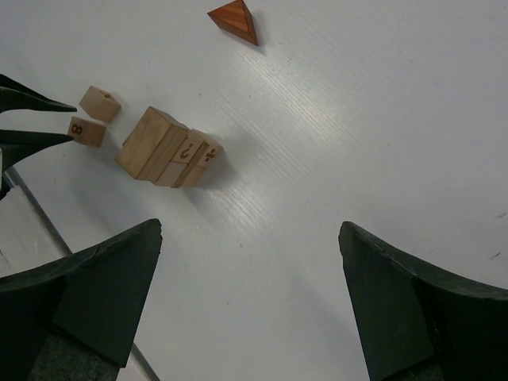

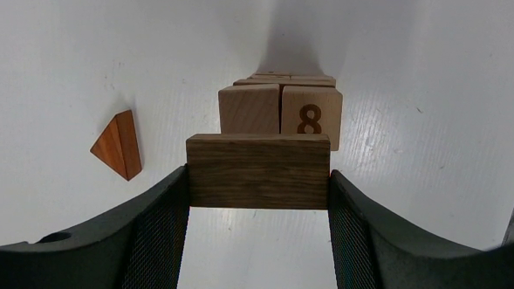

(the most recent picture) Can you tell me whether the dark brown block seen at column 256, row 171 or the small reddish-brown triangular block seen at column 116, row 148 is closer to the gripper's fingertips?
The dark brown block
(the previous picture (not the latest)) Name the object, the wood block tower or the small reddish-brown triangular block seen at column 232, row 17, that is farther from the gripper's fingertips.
The small reddish-brown triangular block
